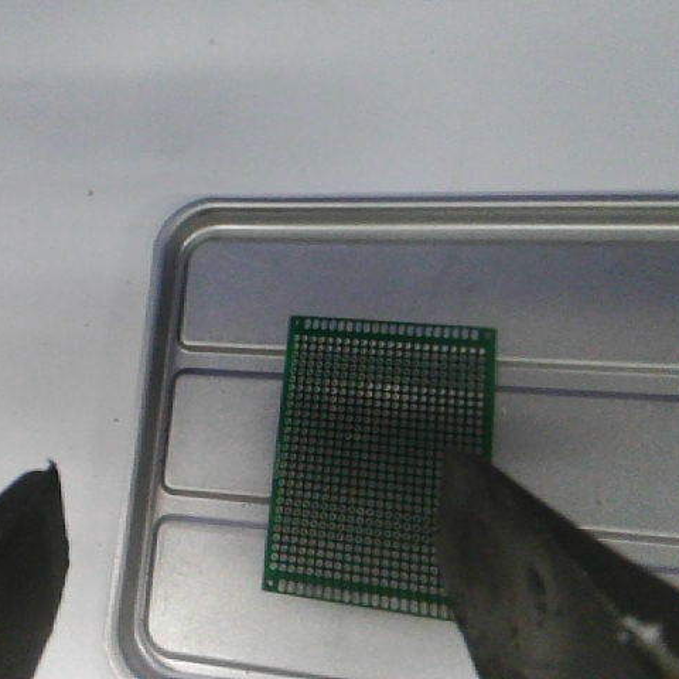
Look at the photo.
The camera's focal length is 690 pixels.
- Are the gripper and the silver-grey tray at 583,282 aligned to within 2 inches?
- nope
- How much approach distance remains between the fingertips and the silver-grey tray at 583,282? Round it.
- 10 centimeters
